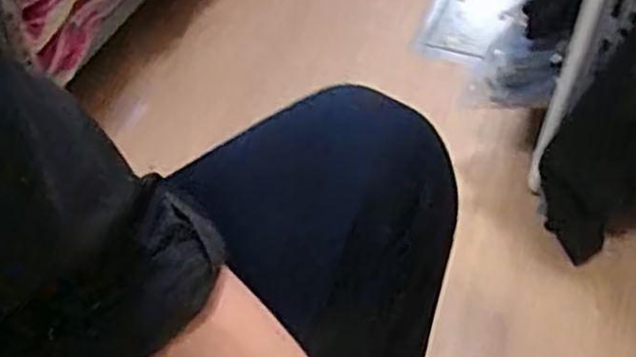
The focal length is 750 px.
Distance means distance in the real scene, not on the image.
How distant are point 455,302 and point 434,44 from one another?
516 mm

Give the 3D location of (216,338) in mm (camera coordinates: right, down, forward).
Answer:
(-42, 66, 312)

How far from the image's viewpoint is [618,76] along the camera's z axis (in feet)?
2.55

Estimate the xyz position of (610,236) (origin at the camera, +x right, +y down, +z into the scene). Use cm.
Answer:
(35.8, 7.1, 91.1)

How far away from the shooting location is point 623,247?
916 millimetres

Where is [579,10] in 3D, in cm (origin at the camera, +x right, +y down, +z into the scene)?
(26.4, -16.9, 74.2)

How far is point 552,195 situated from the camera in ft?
3.04

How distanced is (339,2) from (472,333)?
33.66 inches

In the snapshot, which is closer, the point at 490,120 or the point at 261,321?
the point at 261,321

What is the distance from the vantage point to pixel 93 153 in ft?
1.05

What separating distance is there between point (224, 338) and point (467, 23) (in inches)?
38.92

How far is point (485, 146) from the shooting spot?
3.184ft

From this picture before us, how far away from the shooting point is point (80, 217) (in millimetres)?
332

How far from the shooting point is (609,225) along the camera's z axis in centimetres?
89.5

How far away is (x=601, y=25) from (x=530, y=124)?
7.21 inches

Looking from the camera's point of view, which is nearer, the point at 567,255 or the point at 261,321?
the point at 261,321

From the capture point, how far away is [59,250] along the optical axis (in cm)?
33.9

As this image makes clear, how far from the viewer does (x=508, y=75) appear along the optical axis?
2.849 feet

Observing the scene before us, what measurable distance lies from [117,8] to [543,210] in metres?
0.67

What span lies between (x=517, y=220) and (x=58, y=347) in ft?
2.41
